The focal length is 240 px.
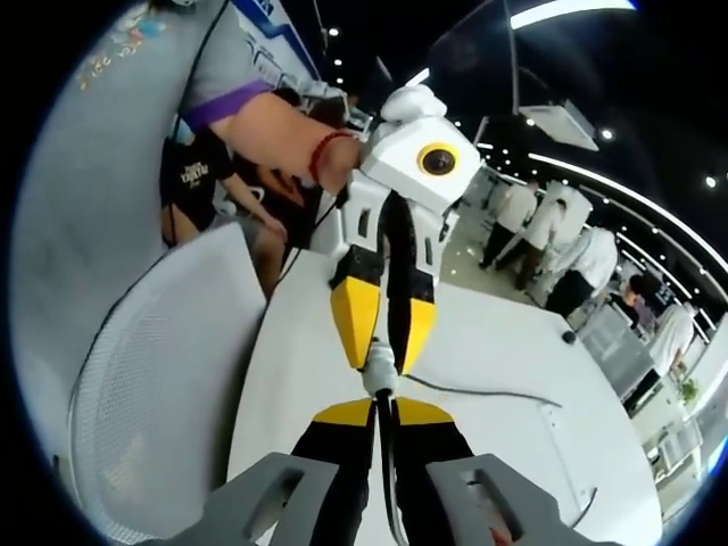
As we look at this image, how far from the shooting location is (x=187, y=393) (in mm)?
195

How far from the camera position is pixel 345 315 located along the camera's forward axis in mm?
145

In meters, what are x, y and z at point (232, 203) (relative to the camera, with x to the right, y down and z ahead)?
(-0.756, -0.430, 1.088)

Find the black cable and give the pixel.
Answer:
(386, 437)

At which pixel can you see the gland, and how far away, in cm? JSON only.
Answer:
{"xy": [381, 366], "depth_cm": 12.5}

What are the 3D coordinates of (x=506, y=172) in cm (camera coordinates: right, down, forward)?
(310.7, -259.0, 460.6)

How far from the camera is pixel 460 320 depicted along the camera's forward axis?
59.2 centimetres

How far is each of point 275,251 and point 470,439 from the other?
40.07 inches

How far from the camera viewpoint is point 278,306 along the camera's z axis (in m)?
0.424

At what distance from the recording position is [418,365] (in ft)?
1.372

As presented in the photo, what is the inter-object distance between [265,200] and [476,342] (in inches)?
56.09

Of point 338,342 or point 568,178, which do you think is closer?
point 338,342

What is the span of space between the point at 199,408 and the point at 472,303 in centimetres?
71.1

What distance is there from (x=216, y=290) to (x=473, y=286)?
9.585 ft

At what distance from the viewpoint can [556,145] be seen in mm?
3120

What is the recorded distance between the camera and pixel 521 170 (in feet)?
14.349

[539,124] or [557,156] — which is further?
[557,156]

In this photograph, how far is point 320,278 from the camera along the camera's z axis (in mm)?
544

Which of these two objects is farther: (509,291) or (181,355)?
(509,291)
